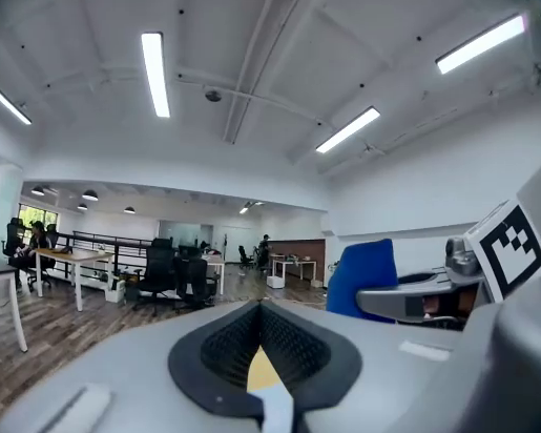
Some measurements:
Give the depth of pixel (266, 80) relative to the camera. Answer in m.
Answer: ~1.98 meters
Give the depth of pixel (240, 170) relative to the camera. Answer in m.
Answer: ~3.51 meters
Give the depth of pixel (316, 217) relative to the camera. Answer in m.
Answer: ~5.15 meters
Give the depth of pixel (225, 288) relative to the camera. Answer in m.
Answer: ~3.76 meters
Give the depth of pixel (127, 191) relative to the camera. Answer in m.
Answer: ~4.24 meters
